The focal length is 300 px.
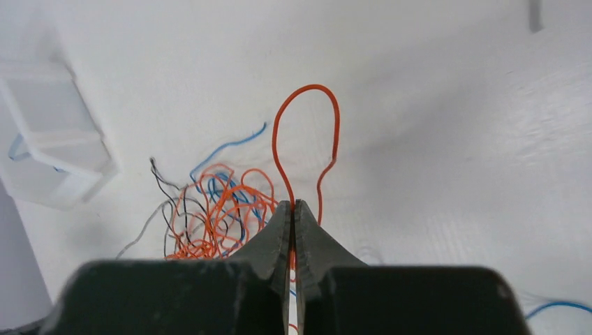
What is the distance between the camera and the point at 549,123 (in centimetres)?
17.6

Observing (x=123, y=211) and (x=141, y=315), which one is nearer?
(x=141, y=315)

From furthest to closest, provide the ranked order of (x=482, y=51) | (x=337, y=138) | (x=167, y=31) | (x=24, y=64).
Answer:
(x=24, y=64) → (x=167, y=31) → (x=337, y=138) → (x=482, y=51)

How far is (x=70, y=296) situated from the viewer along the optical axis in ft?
0.100

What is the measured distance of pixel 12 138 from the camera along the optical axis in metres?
0.401

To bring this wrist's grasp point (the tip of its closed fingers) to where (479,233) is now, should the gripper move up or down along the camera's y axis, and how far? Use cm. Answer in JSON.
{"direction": "down", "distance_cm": 2.6}

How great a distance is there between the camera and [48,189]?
1.330 feet

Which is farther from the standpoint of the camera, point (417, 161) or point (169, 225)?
point (169, 225)

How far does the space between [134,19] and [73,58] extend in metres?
0.139

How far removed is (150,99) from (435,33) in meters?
0.295

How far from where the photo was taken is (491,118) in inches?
7.47

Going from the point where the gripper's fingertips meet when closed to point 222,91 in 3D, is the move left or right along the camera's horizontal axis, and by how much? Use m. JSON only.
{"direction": "left", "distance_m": 0.070}

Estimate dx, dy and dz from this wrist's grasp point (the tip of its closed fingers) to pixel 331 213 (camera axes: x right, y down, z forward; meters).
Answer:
(0.031, 0.019, 0.109)

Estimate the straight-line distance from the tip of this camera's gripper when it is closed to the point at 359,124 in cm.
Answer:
11.0

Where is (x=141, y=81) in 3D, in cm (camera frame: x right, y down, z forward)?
(-17.7, -10.1, 34.1)

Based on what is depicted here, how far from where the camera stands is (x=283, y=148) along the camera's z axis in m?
0.269

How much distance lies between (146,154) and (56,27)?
226 millimetres

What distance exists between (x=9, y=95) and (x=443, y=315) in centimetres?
46.1

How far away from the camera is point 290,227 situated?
106 mm

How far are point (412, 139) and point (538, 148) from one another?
0.073 metres

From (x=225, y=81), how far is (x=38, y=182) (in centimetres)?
32.1

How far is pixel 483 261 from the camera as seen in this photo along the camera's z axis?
0.683ft

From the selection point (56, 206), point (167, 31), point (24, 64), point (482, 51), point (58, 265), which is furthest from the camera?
point (58, 265)

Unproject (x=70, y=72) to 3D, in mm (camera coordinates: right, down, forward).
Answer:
(-308, -133, 407)

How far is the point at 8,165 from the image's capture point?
38.9cm

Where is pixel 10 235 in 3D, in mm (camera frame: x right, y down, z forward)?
(-581, 133, 607)

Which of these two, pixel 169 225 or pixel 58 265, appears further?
pixel 58 265
